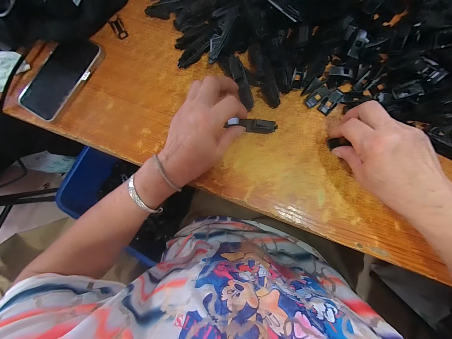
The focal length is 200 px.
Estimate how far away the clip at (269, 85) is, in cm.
29.5
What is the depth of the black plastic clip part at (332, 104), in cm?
30.1
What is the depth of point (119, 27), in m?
0.339
